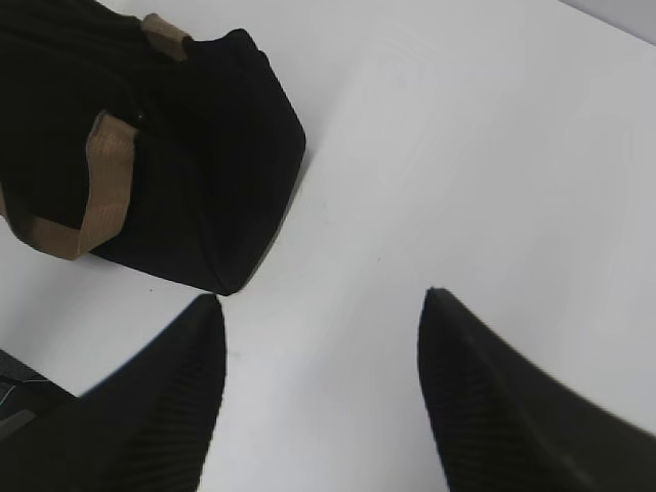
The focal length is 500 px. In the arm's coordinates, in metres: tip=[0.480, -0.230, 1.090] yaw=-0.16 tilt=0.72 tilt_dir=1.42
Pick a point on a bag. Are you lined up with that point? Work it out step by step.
Bag: pixel (185, 154)
Spot straight below the gripper: (324, 366)
Error right in the picture ≈ -0.075 m
Error up in the picture ≈ 0.109 m
Picture right, in the arm's axes = (cos(yaw), sin(yaw)) = (cos(-0.16), sin(-0.16)) = (0.987, -0.159)
Picture up, in the arm's axes = (-sin(yaw), cos(yaw)) = (0.159, 0.987)
Move = error right * picture right + error up * picture up = -0.075 * (0.987, -0.159) + 0.109 * (0.159, 0.987) = (-0.057, 0.120) m
Goal = tip + move = (0.480, -0.230) + (-0.057, 0.120) = (0.423, -0.110) m
Distance to move = sqrt((-0.057)^2 + 0.120^2) = 0.133 m
Lined up (within 0.02 m)? 0.133 >= 0.02, so no
